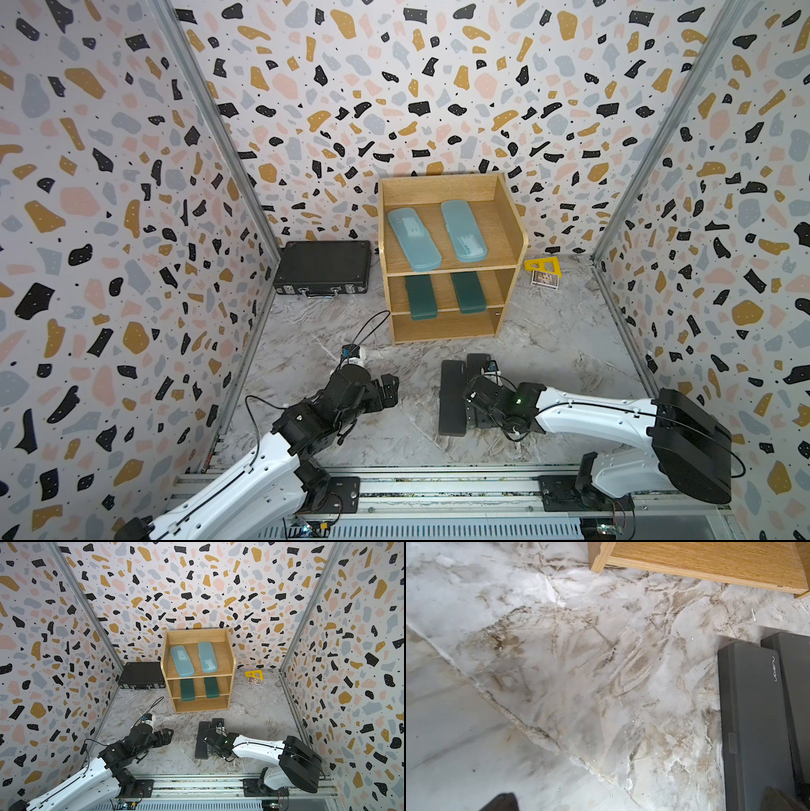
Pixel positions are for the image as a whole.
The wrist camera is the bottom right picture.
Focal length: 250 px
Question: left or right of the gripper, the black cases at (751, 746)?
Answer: right

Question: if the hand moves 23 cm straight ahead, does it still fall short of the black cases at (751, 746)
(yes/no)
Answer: no

